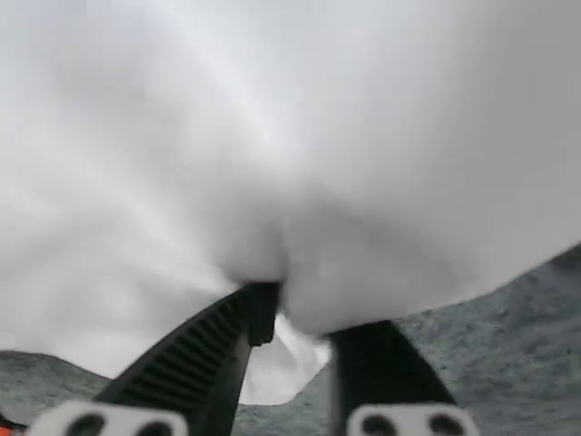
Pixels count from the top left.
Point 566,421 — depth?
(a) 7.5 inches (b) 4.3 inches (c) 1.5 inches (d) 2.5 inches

(a) 7.5 inches

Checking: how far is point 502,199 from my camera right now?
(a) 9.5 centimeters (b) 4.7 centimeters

(a) 9.5 centimeters

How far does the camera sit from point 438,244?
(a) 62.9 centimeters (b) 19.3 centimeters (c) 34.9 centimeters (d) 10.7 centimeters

(d) 10.7 centimeters

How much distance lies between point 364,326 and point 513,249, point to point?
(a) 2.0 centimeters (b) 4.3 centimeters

(b) 4.3 centimeters

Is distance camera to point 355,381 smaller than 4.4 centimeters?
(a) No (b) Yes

(a) No

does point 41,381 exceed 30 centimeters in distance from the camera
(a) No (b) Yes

(a) No

